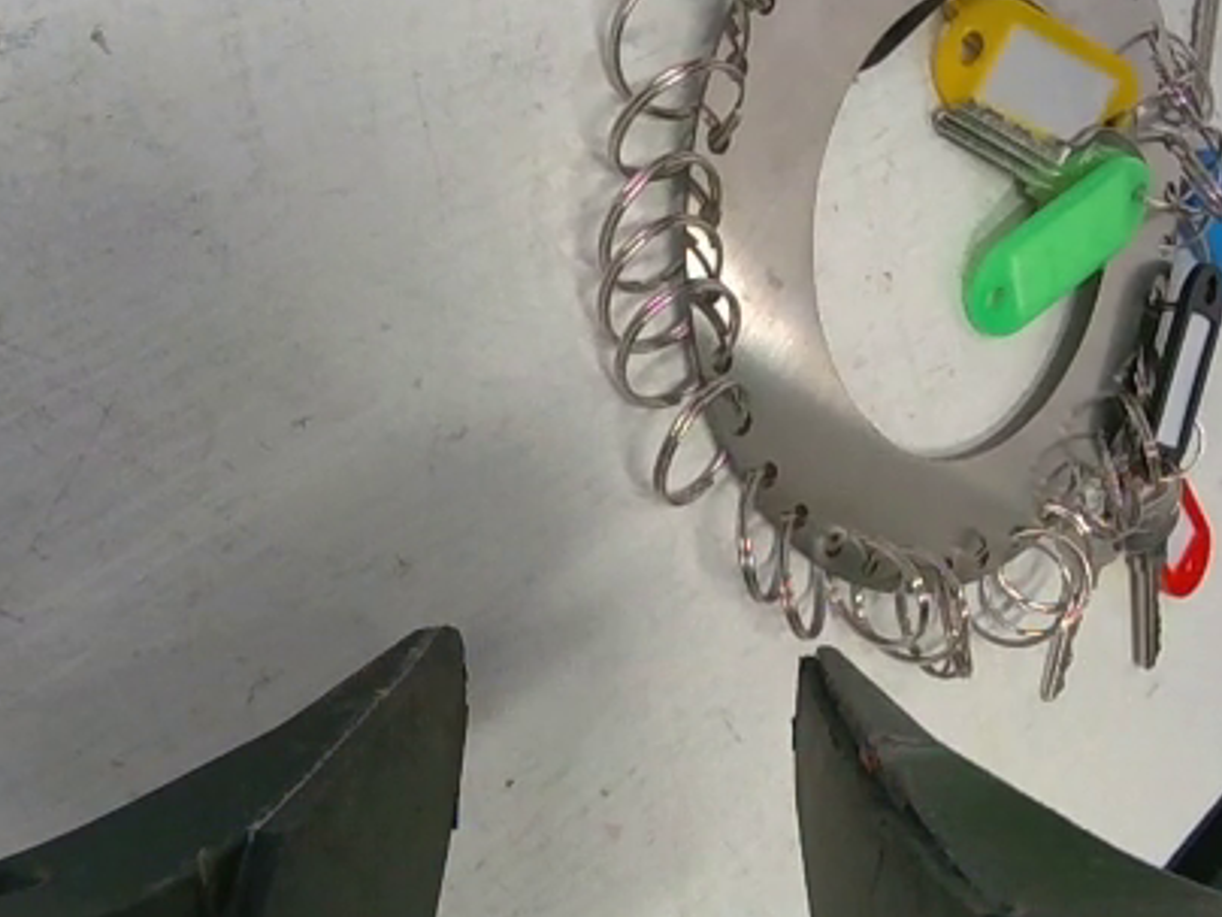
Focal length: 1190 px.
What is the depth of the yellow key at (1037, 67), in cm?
22.7
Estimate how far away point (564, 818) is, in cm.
19.2
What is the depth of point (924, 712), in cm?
24.7
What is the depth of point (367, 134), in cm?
15.4
